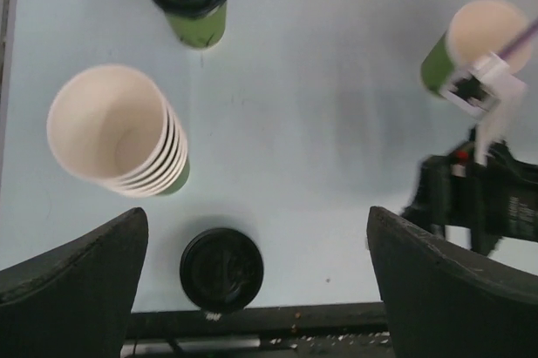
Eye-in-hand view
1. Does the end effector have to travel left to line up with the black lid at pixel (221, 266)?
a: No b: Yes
b: Yes
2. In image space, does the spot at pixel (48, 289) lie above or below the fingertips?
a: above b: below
b: below
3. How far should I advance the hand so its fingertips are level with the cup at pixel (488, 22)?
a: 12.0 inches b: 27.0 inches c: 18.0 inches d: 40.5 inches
a: 12.0 inches
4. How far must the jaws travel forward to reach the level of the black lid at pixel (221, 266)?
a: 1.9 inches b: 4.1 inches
b: 4.1 inches
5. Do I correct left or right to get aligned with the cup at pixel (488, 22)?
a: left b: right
b: right
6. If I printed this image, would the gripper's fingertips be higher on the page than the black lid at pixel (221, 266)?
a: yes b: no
a: yes
